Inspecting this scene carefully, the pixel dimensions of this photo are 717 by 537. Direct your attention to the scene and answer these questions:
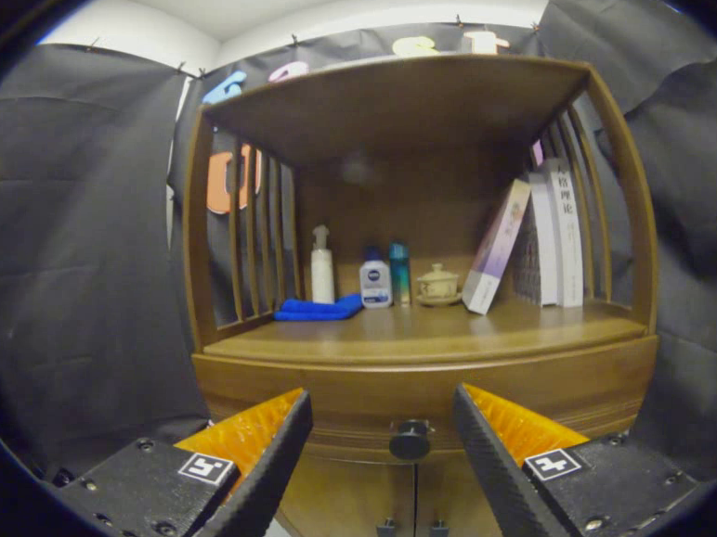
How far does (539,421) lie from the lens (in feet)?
0.296

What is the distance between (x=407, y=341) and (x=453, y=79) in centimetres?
41.3

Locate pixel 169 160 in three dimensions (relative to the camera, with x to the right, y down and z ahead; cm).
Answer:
(-91.3, -58.5, 111.9)

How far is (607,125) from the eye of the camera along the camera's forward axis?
0.228 m

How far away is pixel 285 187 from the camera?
2.125 feet

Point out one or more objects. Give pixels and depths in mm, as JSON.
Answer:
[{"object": "small lidded pot", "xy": [437, 285], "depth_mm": 522}, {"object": "wooden cabinet", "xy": [421, 212], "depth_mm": 605}, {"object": "folded blue cloth", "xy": [319, 309], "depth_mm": 513}, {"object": "drawer", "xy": [356, 389], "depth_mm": 277}, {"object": "white spray bottle", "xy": [322, 268], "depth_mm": 610}, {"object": "countertop", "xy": [430, 333], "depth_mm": 371}]

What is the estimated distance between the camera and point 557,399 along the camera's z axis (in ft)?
0.748

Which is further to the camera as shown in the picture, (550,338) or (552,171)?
(552,171)

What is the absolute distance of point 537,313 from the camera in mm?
373

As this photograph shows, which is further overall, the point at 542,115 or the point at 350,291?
the point at 350,291

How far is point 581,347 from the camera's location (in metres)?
0.231

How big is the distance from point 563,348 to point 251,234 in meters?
0.503

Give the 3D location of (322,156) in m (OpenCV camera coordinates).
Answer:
(-0.082, -0.280, 0.606)

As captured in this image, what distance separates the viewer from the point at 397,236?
24.40 inches

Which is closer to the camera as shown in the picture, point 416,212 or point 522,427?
point 522,427

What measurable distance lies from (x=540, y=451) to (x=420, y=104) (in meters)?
0.497

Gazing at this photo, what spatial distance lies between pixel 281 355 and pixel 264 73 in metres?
1.550

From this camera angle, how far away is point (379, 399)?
0.890ft
